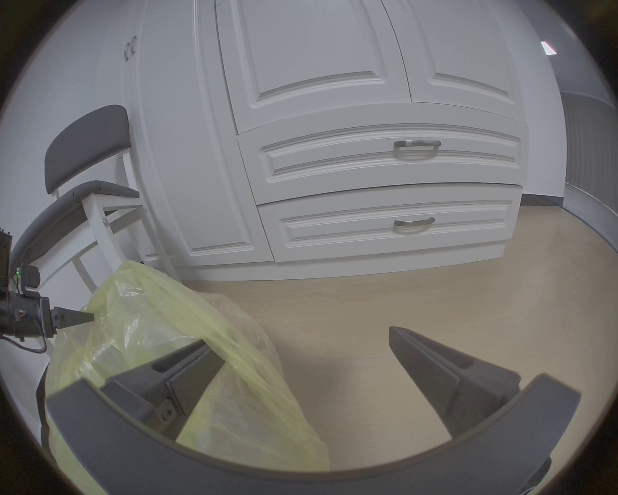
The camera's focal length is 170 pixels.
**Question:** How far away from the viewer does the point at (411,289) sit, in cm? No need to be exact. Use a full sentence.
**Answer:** The distance between the lens and the point at (411,289) is 40 centimetres.

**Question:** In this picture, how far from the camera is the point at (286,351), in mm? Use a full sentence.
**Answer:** The depth of the point at (286,351) is 330 millimetres.

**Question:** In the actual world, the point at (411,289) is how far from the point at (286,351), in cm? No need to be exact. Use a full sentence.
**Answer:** Between the point at (411,289) and the point at (286,351), the distance is 35 centimetres.

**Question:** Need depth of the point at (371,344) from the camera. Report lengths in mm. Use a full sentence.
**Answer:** Relative to the camera, the point at (371,344) sits at a depth of 305 millimetres.

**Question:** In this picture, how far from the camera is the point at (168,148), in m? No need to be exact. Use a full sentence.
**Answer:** The estimated depth of the point at (168,148) from the camera is 0.36 metres.

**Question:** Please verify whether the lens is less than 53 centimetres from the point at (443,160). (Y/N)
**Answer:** Y

